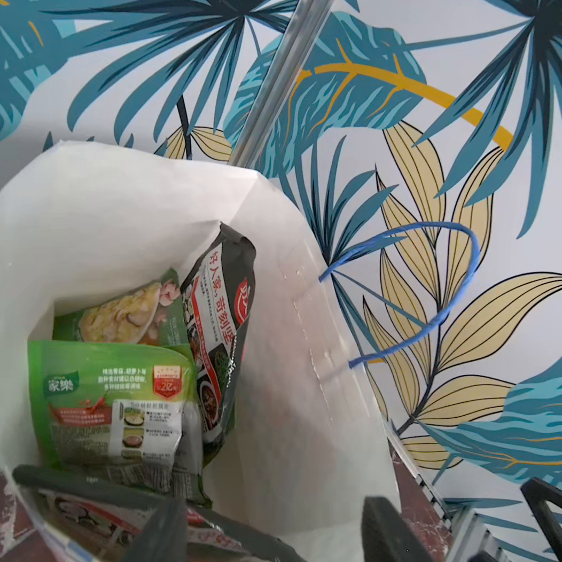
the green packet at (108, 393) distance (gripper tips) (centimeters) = 23.7
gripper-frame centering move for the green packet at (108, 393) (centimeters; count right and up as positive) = -13.3, -10.1
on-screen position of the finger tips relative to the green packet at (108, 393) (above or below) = below
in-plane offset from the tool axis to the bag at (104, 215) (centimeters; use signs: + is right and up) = -14.0, 1.8
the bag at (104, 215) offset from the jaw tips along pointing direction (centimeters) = 23.8
